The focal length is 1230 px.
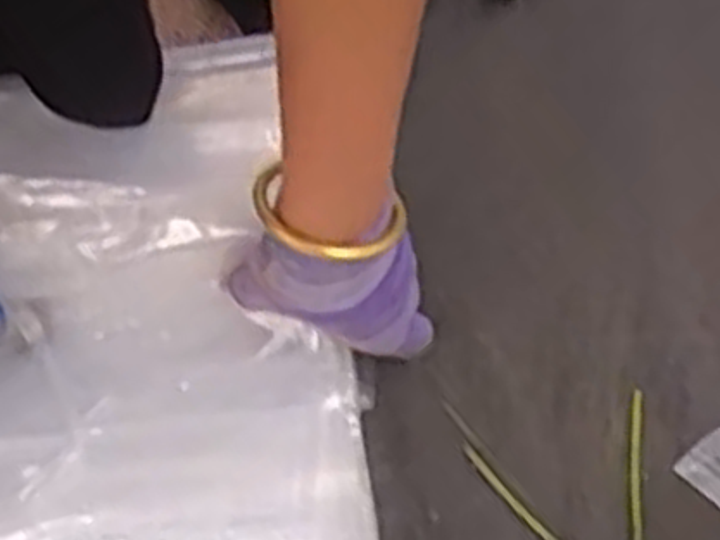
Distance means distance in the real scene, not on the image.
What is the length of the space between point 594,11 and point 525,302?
0.656 feet

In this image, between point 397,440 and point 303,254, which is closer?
point 303,254

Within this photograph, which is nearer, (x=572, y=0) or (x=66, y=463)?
(x=66, y=463)

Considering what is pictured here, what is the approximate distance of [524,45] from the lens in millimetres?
752

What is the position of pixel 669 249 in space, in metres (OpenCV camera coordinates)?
(0.178, -0.012, 0.695)

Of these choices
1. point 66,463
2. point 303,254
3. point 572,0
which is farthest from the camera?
point 572,0

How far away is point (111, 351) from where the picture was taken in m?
0.664

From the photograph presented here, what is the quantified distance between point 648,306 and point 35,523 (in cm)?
34.4

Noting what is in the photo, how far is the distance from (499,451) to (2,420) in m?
0.260

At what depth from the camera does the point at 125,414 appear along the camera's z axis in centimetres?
64.4

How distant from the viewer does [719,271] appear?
68.9 centimetres

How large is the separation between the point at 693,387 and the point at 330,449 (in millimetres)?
207

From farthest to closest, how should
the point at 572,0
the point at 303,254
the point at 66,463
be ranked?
1. the point at 572,0
2. the point at 66,463
3. the point at 303,254

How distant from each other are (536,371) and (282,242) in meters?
0.181

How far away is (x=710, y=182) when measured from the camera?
709 mm

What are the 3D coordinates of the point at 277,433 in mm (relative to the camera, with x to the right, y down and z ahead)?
(-42, 84, 630)

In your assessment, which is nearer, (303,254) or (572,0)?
(303,254)

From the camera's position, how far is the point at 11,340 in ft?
2.253

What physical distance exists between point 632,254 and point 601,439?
0.362 ft

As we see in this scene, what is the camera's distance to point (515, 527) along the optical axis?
2.111ft

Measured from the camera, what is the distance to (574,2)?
766 millimetres

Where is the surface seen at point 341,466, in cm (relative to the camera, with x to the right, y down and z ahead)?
(-0.9, 9.9, 61.5)

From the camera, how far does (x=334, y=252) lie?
1.866ft
